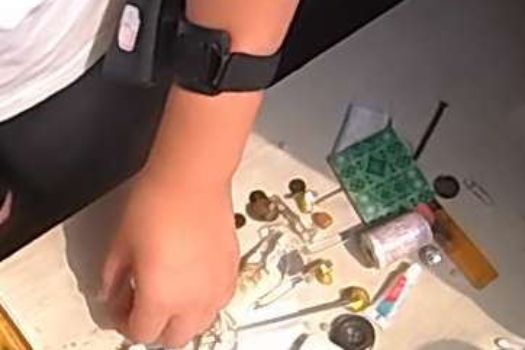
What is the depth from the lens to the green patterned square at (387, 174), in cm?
62.0
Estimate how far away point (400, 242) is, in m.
0.58
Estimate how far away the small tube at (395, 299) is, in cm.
58.4
